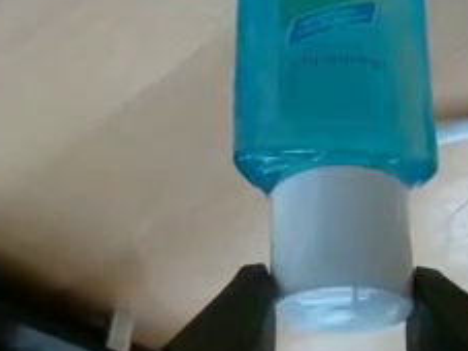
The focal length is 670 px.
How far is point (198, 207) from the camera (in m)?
0.23
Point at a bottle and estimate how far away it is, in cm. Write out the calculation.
Pixel: (335, 98)
Edge pixels: (236, 106), (429, 106)
Apparent size = 429 - 236 = 193 px
True size ~ 3.4 cm
Distance = focal length * true size / apparent size = 670 * 3.4 / 193 = 11.8 cm
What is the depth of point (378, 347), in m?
0.32
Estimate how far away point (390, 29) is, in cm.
11.9
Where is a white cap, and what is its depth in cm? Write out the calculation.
Pixel: (343, 263)
Edge pixels: (341, 168), (341, 329)
Apparent size = 329 - 168 = 161 px
True size ~ 2.5 cm
Distance = focal length * true size / apparent size = 670 * 2.5 / 161 = 10.4 cm
